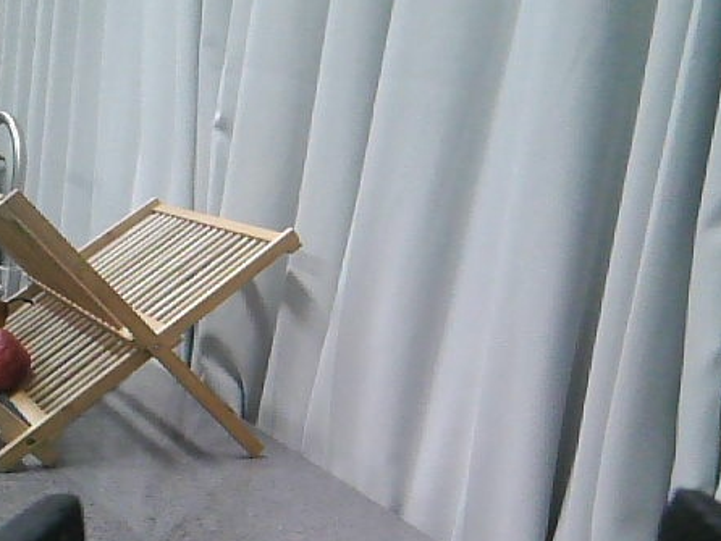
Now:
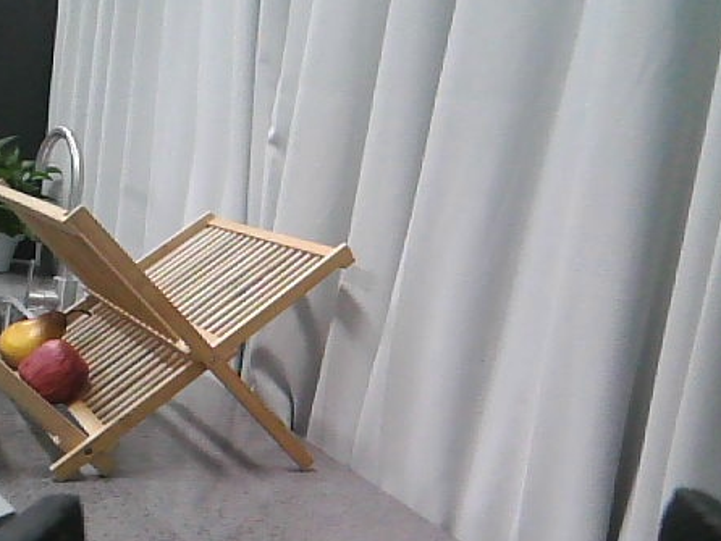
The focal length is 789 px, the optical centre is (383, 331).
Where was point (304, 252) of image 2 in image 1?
[251, 237]
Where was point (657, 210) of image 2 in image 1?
[593, 192]
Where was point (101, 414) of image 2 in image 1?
[43, 403]
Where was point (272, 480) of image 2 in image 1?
[221, 467]
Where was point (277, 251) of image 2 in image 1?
[223, 236]
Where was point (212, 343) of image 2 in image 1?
[157, 330]
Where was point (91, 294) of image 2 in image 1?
[33, 283]
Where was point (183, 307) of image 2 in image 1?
[128, 294]
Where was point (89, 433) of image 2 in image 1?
[31, 423]
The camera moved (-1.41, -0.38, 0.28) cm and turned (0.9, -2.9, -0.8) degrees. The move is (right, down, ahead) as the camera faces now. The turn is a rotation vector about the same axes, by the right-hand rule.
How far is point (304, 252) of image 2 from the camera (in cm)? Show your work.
Same point in image 1: (251, 237)
Lens distortion: small
With the camera's turn undone = (251, 237) rotated by (-0.9, 2.9, 0.8) degrees = (293, 249)
Shift in x = 293 - 304 = -11 px
Pixels from centre = 293 - 383 = -90 px
Depth = (focal length × move right - pixels from centre × move ahead) / shift = (789 × (-1.41) - (-90) × 0.28) / (-11) = (-1112.49 - (-25.2)) / (-11) = -1087.29 / (-11) = 98.8 cm
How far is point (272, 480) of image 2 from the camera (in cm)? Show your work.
Same point in image 1: (221, 467)
Lens distortion: small
With the camera's turn undone = (221, 467) rotated by (-0.9, 2.9, 0.8) degrees = (260, 477)
Shift in x = 260 - 272 = -12 px
Pixels from centre = 260 - 383 = -123 px
Depth = (focal length × move right - pixels from centre × move ahead) / shift = (789 × (-1.41) - (-123) × 0.28) / (-12) = (-1112.49 - (-34.44)) / (-12) = -1078.05 / (-12) = 89.8 cm
